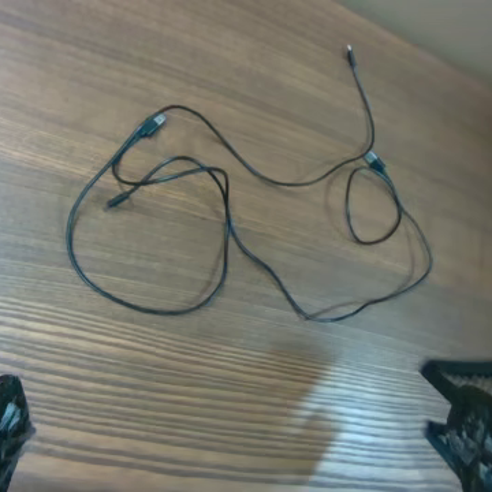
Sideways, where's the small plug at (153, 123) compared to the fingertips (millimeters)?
93 mm to the left
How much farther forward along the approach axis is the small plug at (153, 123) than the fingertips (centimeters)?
39.2 cm
